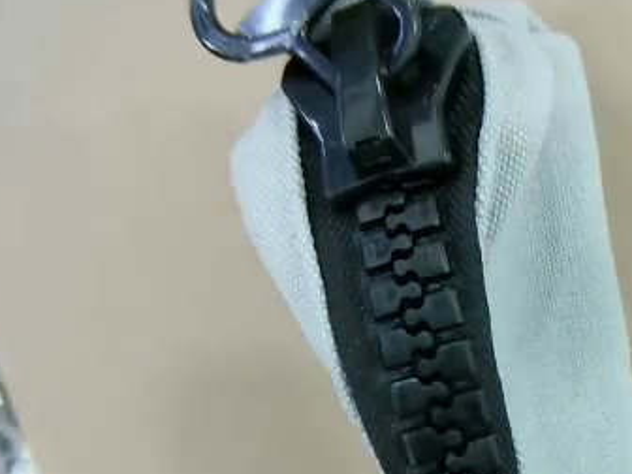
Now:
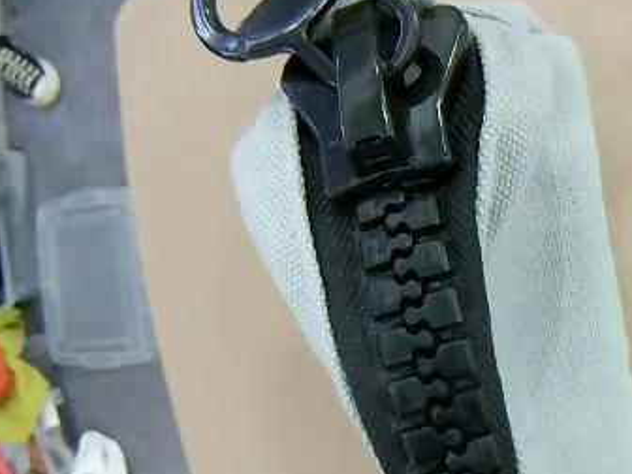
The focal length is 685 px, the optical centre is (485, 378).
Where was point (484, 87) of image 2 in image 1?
moved
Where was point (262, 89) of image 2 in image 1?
out of view
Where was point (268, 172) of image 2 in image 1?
on the gripper
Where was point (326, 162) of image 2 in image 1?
on the gripper
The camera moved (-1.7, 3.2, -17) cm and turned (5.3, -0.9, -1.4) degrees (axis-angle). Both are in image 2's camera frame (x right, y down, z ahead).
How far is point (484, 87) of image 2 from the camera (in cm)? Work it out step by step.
Match in image 1: it moved, so can't triangulate
Depth ~ 10.7 cm
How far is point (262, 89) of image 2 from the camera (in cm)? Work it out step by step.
Match in image 1: out of view, so can't triangulate
Depth ~ 43.2 cm
